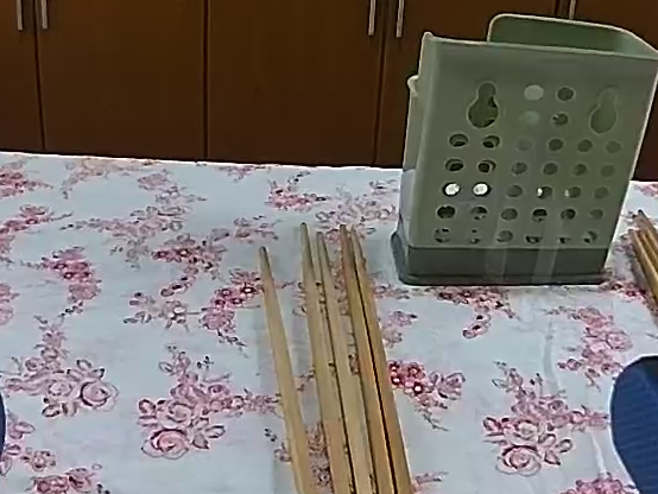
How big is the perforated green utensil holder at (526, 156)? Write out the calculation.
Real size ~ 15.7 cm
Edges: (513, 284), (543, 17)
Apparent size = sqrt((543 - 513)**2 + (284 - 17)**2) = 269 px
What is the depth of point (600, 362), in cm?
34.4
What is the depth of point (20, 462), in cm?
26.3
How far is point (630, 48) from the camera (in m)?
0.391
